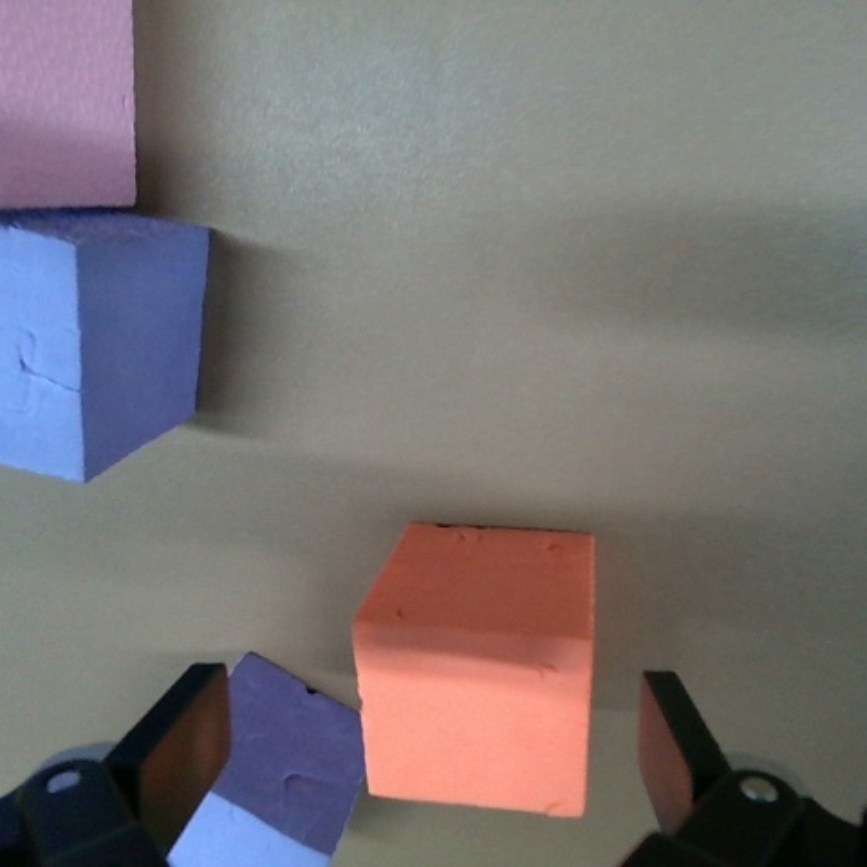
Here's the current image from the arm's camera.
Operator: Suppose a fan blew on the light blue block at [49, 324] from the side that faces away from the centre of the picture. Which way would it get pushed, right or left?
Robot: Right
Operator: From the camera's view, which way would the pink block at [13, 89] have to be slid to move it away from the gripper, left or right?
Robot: Left
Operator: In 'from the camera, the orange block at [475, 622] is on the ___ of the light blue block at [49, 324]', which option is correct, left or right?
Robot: Right
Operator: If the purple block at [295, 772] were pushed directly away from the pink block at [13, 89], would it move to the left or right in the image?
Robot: Right
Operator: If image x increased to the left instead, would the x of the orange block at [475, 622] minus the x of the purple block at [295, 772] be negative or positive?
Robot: Negative
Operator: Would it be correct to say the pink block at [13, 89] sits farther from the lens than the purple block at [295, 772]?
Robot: No
